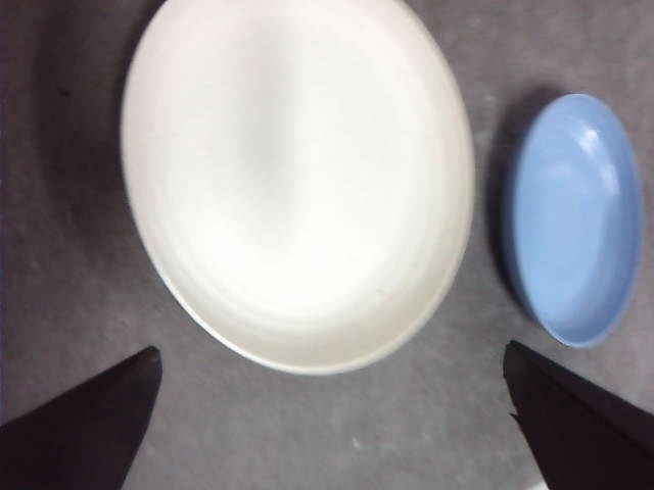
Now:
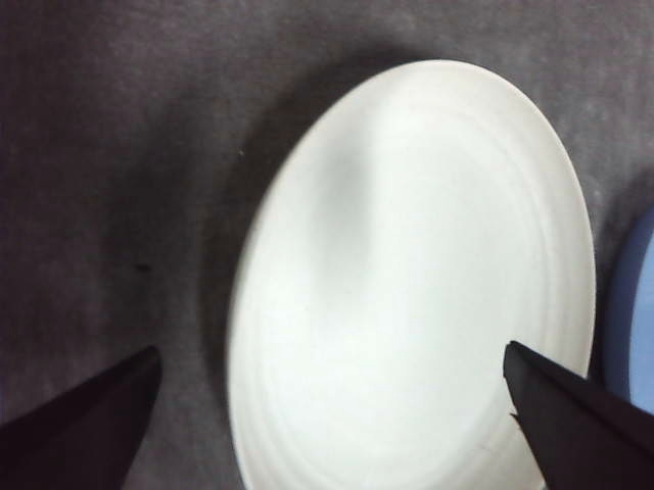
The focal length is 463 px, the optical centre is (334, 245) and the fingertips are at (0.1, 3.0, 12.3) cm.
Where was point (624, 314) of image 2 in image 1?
[512, 194]
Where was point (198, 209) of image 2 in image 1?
[107, 54]
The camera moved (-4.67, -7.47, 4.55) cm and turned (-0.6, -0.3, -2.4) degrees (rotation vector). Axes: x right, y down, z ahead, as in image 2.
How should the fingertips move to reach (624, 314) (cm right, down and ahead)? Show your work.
Same point in image 1: (512, 194)
Lens distortion: small
Corrected for the turn = (512, 194) rotated by (0.6, 0.3, 2.4) degrees = (517, 197)
Parallax in y = 197 − 314 = -117 px
Pixels from centre = 197 − 245 = -48 px
Depth = (focal length × move down − pixels from centre × move ahead) / parallax = (463 × (-7.47) − (-48) × 4.55) / (-117) = (-3458.61 − (-218.4)) / (-117) = -3240.21 / (-117) = 27.7 cm
Right of the camera ≈ 17.2 cm
Down from the camera ≈ 4.1 cm
Offset = (right, down, depth) − fingertips = (17.2, 4.1, 27.7) − (0.1, 3.0, 12.3) = (17.1, 1.1, 15.4) cm
Would closing now pinch that exact spot? no
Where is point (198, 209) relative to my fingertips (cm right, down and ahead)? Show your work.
Same point in image 1: (107, 54)
Lens distortion: small
Corrected for the turn = (107, 54) rotated by (0.6, 0.3, 2.4) degrees = (117, 39)
Parallax in y = 39 − 209 = -170 px
Pixels from centre = 39 − 245 = -206 px
Depth = (focal length × move down − pixels from centre × move ahead) / parallax = (463 × (-7.47) − (-206) × 4.55) / (-170) = (-3458.61 − (-937.3)) / (-170) = -2521.31 / (-170) = 14.8 cm
Right of the camera = (x − centre x) × depth / focal length = (198 − 334) × 14.8 / 463 = -4.3 cm
Down from the camera = (y − centre y) × depth / focal length = (209 − 245) × 14.8 / 463 = -1.2 cm
Offset = (right, down, depth) − fingertips = (-4.3, -1.2, 14.8) − (0.1, 3.0, 12.3) = (-4.4, -4.2, 2.5) cm
Would closing now pinch that exact spot? no
